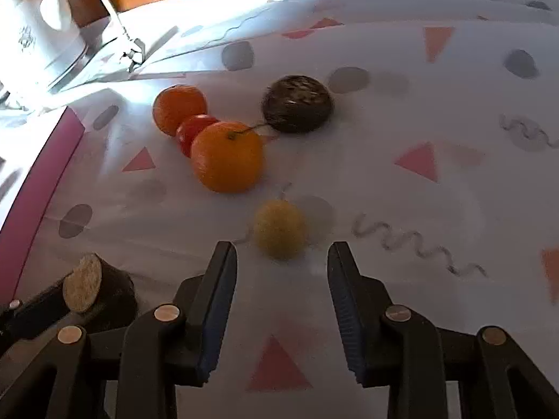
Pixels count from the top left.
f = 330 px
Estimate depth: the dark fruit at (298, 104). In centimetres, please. The range from the camera to the dark fruit at (298, 104) is 20 cm.
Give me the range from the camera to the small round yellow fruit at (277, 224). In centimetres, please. The small round yellow fruit at (277, 224) has a depth from the camera of 14 cm.
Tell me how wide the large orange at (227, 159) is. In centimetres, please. Side to side, the width of the large orange at (227, 159) is about 4 cm.
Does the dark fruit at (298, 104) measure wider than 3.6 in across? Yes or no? no
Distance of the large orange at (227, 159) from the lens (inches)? The distance from the camera to the large orange at (227, 159) is 7 in.
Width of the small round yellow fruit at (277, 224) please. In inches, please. The small round yellow fruit at (277, 224) has a width of 1 in.
